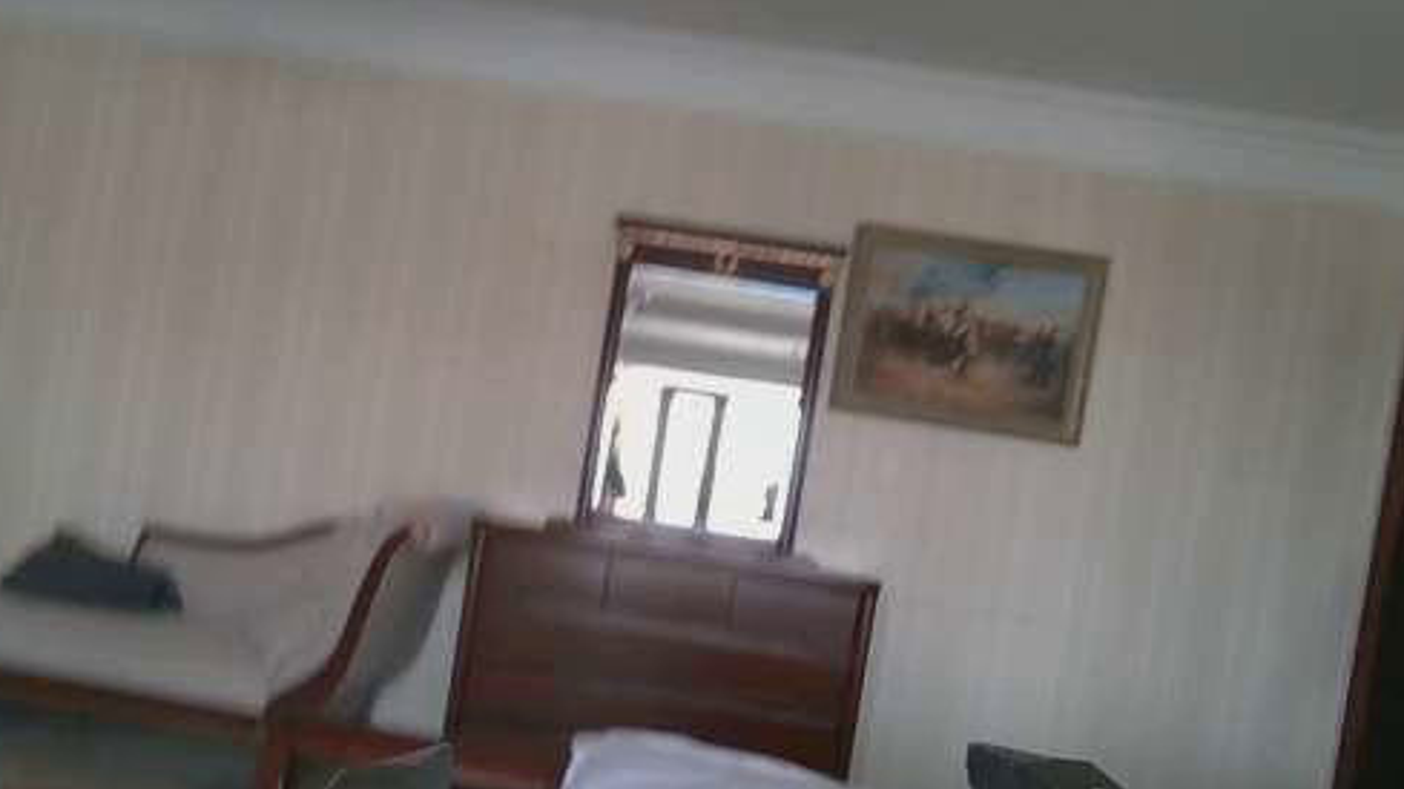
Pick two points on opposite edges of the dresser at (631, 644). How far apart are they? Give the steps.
Actual size ≈ 111.9 cm
Endpoints: (461, 625), (863, 670)
Size in the image = √((863 - 461)² + (670 - 625)²) = 405 px
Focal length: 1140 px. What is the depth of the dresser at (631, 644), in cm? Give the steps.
Distance = focal length × actual size / size in the image = 1140 × 111.9 / 405 = 315.0 cm
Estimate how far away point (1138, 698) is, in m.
3.516
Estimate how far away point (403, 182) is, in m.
3.651
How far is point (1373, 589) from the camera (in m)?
3.399
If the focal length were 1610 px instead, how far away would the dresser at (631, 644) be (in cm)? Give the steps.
Distance = focal length × actual size / size in the image = 1610 × 111.9 / 405 = 444.8 cm
